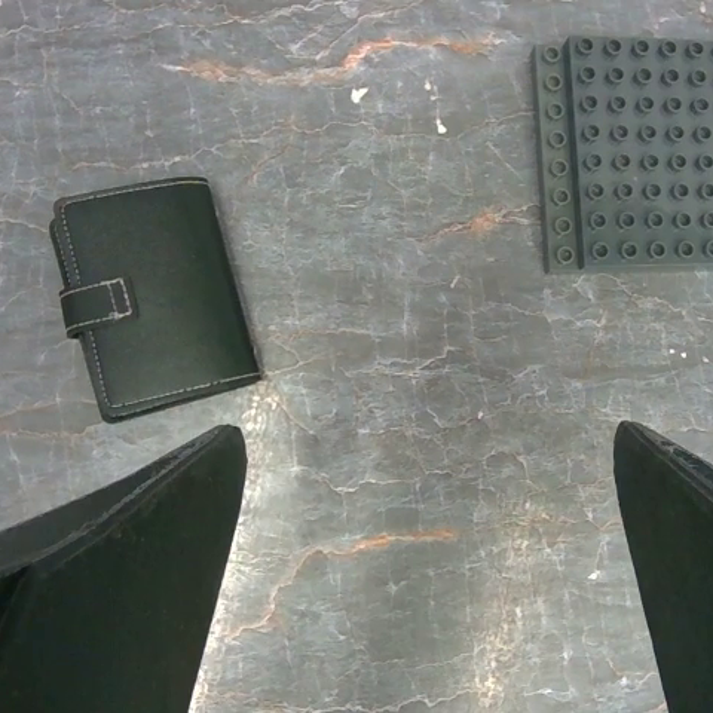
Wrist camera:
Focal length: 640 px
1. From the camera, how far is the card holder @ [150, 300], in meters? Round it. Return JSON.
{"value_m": 0.30}
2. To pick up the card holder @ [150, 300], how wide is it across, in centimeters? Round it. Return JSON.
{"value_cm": 8}
